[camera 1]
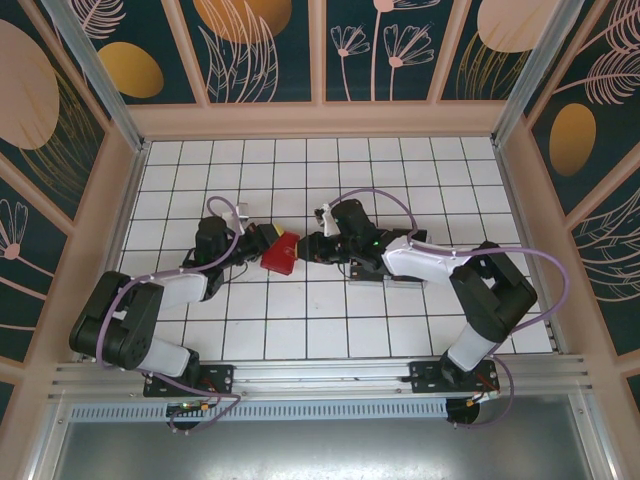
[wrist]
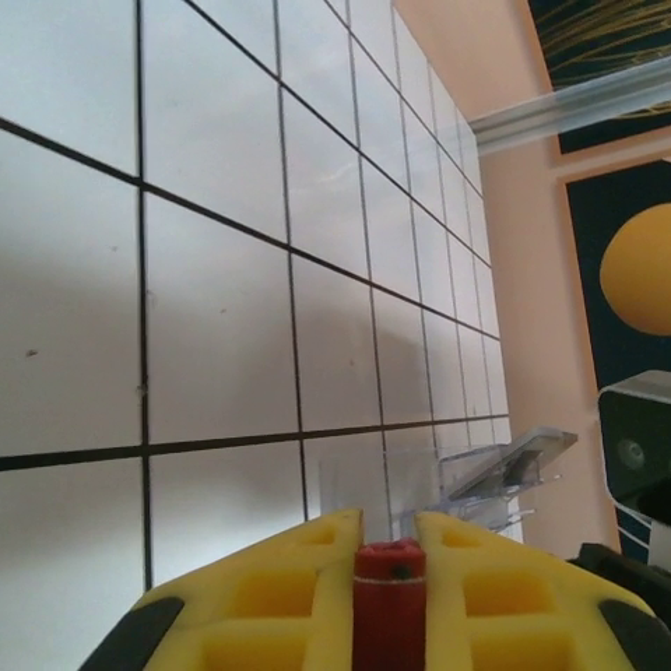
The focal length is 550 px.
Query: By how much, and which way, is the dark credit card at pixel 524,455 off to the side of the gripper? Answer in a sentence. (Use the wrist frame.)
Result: The sideways correction needed to align the end effector with the dark credit card at pixel 524,455 is 0.073 meters right.
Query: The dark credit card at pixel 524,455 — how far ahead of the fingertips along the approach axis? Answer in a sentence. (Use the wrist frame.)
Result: Moving straight along its axis, the tool tip reaches the level of the dark credit card at pixel 524,455 after 0.155 meters.
